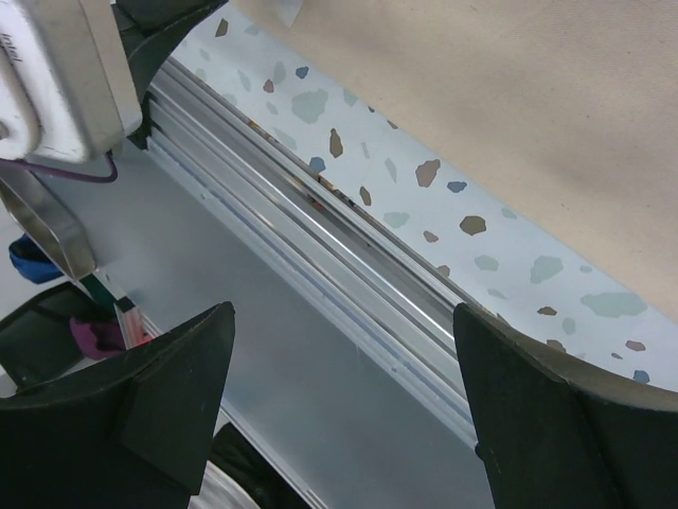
depth of the spot at pixel (586, 305): 21.6 centimetres
the spot at pixel (262, 59) camera distance: 27.3 centimetres
depth to the spot at pixel (188, 210): 44.4 centimetres
